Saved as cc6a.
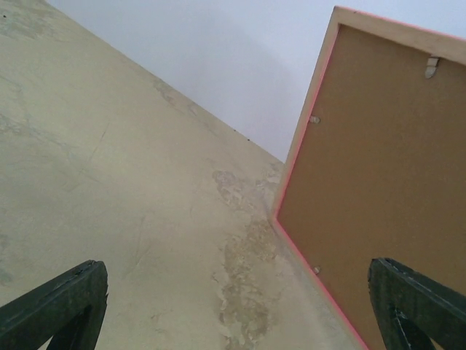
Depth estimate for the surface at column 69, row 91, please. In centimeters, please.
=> 38.7cm
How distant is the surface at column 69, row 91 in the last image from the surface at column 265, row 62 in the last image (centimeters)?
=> 32.9cm
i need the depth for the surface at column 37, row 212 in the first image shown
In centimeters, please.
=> 27.0cm
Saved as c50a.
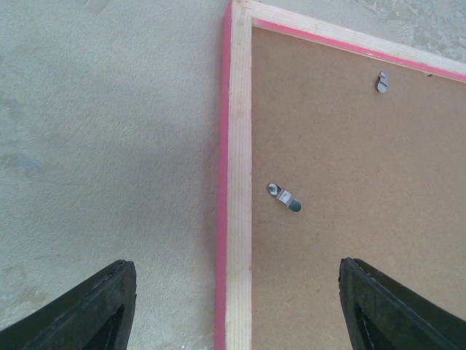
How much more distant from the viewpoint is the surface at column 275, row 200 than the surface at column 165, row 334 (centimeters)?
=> 2.4cm
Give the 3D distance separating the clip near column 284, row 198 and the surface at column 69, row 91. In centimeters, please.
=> 13.6cm
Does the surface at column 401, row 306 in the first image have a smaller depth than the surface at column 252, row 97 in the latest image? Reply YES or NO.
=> YES
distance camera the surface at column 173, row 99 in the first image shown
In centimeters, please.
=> 54.1cm
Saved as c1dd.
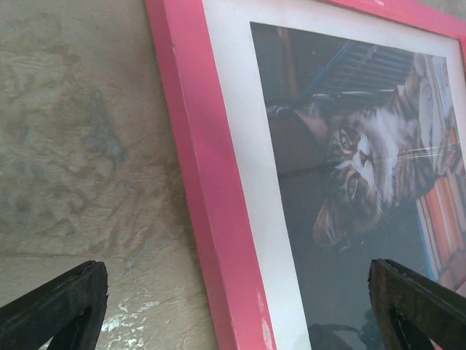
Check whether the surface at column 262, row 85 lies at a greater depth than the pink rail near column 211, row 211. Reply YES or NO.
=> YES
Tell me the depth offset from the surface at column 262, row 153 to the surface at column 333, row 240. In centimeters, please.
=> 2.7cm
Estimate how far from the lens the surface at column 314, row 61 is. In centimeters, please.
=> 21.0cm
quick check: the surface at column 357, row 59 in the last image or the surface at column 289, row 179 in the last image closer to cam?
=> the surface at column 289, row 179 in the last image
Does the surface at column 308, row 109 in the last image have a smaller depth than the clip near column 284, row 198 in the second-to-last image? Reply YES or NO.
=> NO
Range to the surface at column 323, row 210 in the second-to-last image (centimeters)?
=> 17.7cm
